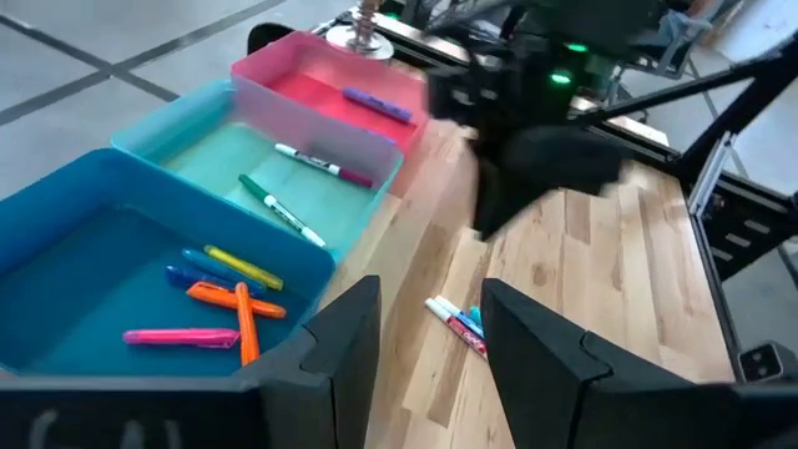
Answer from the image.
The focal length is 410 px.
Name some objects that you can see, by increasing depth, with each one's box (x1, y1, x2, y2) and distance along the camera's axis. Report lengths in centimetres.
1. pink pen: [123, 328, 239, 348]; 33.6 cm
2. orange pen: [236, 282, 259, 367]; 34.1 cm
3. orange pen: [187, 282, 287, 318]; 36.2 cm
4. blue pen: [166, 266, 266, 299]; 36.9 cm
5. blue plastic bin: [0, 150, 334, 375]; 37.1 cm
6. blue pen: [181, 248, 263, 291]; 38.3 cm
7. yellow pen: [204, 244, 283, 291]; 38.6 cm
8. red marker: [425, 299, 486, 358]; 40.8 cm
9. green marker: [238, 175, 325, 247]; 46.6 cm
10. maroon marker: [274, 143, 373, 188]; 51.9 cm
11. blue plastic bin: [112, 77, 403, 262]; 52.1 cm
12. purple marker: [343, 87, 411, 123]; 64.0 cm
13. pink plastic bin: [232, 31, 429, 156]; 66.7 cm

